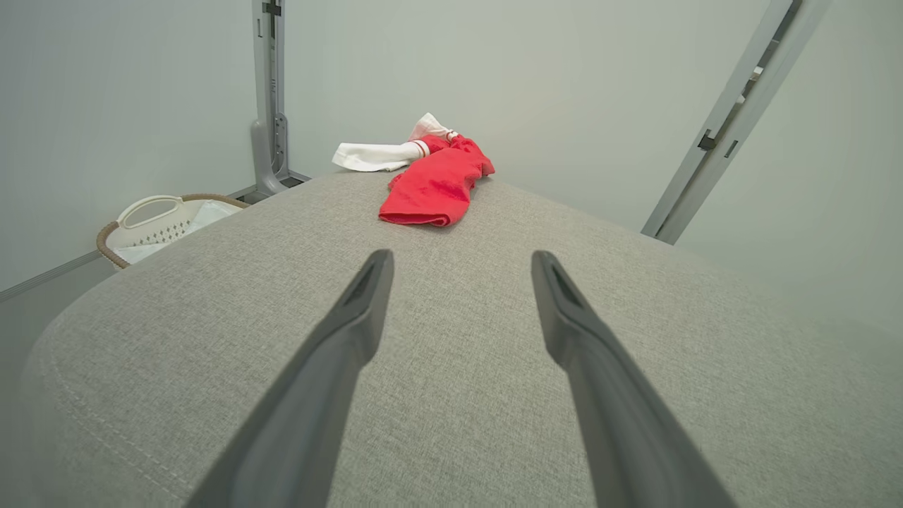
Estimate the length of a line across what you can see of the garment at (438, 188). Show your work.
Real size: about 8.2 cm
Opposite edges: (409, 167), (466, 208)
Apparent size = sqrt((466 - 409)^2 + (208 - 167)^2) = 70 px
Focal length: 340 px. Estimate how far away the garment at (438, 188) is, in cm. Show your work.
Depth = focal length * real size / apparent size = 340 * 8.2 / 70 = 39.8 cm
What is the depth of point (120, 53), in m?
0.50
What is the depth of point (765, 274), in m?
0.72
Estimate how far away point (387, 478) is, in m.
0.18
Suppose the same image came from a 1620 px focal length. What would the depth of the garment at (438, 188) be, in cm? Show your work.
Depth = focal length * real size / apparent size = 1620 * 8.2 / 70 = 189.8 cm
